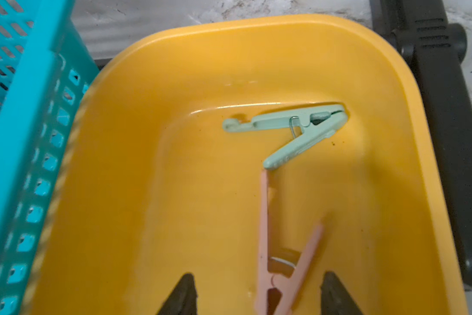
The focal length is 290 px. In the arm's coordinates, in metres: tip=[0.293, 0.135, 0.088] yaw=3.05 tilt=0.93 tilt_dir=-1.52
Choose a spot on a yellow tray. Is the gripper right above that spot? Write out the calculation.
Yellow tray: pixel (128, 225)
Where the gripper would land: (282, 283)
Offset right in the picture ≈ -0.088 m
Offset up in the picture ≈ 0.028 m
Picture right, in the arm's axes = (cos(yaw), sin(yaw)) = (cos(3.05), sin(3.05)) = (-0.996, 0.091)
Picture up, in the arm's axes = (-sin(yaw), cos(yaw)) = (-0.091, -0.996)
Move = offset right × picture right + offset up × picture up = -0.088 × (-0.996, 0.091) + 0.028 × (-0.091, -0.996) = (0.085, -0.036) m
Target = tip + move = (0.293, 0.135) + (0.085, -0.036) = (0.378, 0.099) m
Distance to move = √(0.085² + (-0.036)²) = 0.092 m
Lined up (within 0.02 m)? 0.092 ≥ 0.02, so no
